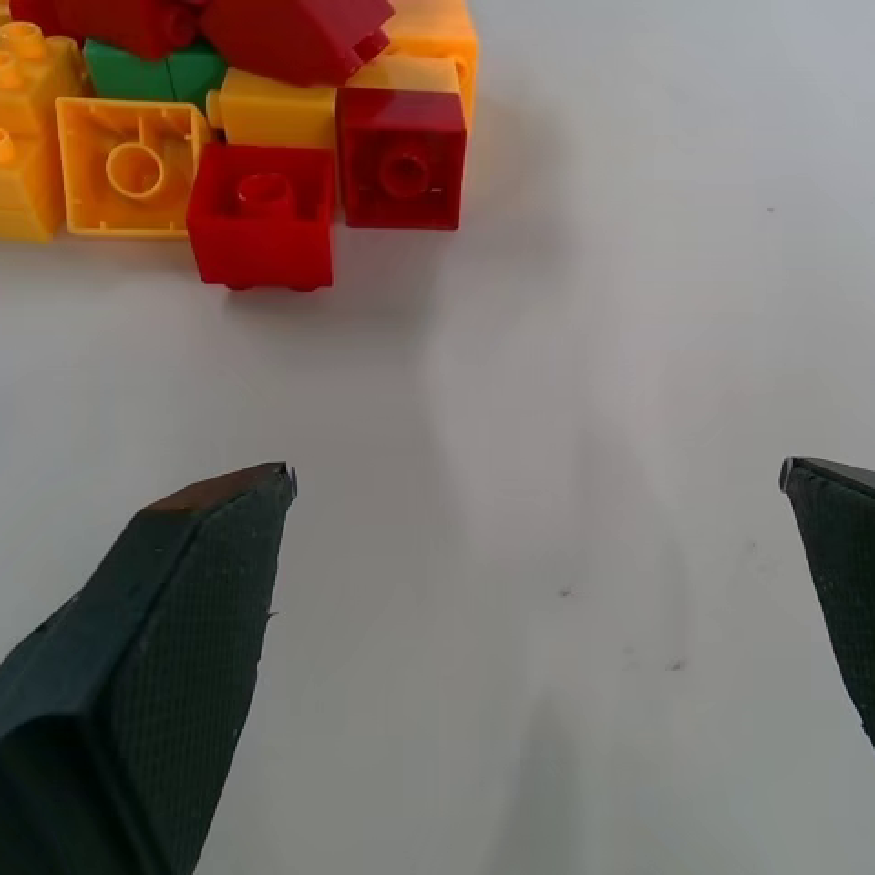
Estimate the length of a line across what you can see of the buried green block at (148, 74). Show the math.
True size ~ 3.0 cm
Edges: (90, 74), (223, 74)
Apparent size = 223 - 90 = 133 px
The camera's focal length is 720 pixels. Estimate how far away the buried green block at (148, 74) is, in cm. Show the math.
Depth = focal length * true size / apparent size = 720 * 3.0 / 133 = 16.2 cm
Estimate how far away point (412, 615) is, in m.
0.141
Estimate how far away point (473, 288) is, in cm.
18.5
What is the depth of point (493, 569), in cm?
15.0
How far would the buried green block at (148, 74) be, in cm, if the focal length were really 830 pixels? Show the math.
Depth = focal length * true size / apparent size = 830 * 3.0 / 133 = 18.7 cm
